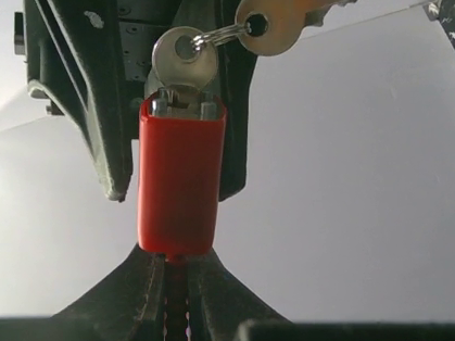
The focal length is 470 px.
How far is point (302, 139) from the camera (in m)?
0.80
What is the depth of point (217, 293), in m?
0.09
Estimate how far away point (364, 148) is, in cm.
76.5
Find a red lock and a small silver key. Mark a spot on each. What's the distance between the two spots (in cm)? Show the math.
Red lock: pixel (181, 125), depth ≈ 9.7 cm
Small silver key: pixel (185, 65), depth ≈ 9.9 cm
Offset across the image ≈ 1.3 cm
Depth offset = 9.9 - 9.7 = 0.2 cm
Distance = √(offset across the image² + depth offset²) = √(1.3² + 0.2²) = 1.3 cm
